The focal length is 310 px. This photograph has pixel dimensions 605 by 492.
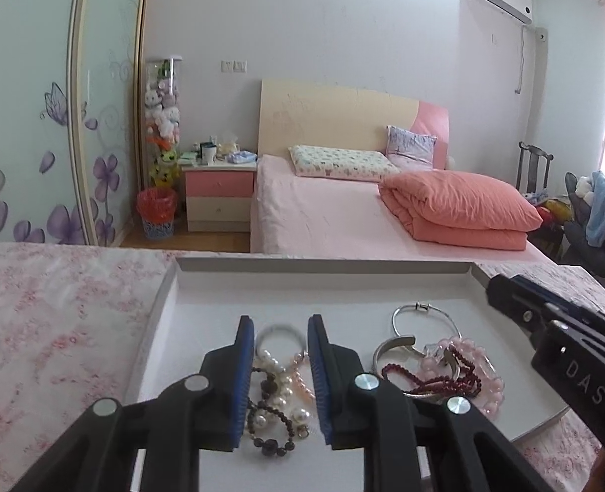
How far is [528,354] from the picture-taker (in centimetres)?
21.6

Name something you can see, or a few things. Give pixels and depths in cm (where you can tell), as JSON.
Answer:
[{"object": "pink floral cloth", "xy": [9, 324]}, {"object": "thin silver bangle", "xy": [426, 319]}, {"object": "silver cuff", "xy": [391, 349], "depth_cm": 23.1}, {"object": "shallow white tray", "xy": [203, 289], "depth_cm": 26.2}, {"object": "dark red bead strand", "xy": [449, 385]}]

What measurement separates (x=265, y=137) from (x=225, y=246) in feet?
2.618

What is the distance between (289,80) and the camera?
185.8 cm

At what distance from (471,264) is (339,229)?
0.860 m

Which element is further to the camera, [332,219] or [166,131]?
[166,131]

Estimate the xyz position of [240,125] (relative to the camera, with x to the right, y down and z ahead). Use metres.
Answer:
(-0.423, -0.846, 2.003)

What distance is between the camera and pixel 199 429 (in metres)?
0.060

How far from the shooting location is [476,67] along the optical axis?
198.7 cm

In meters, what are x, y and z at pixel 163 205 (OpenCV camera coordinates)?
(-0.839, -0.252, 1.706)

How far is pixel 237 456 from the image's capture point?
0.458ft

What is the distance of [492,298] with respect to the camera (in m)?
0.137

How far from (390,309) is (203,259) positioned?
0.180 metres

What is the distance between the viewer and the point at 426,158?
6.794 ft

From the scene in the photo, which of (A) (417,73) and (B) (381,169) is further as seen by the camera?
(A) (417,73)

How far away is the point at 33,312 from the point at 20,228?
0.958m

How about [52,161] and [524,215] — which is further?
[524,215]

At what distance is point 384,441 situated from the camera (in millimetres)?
54
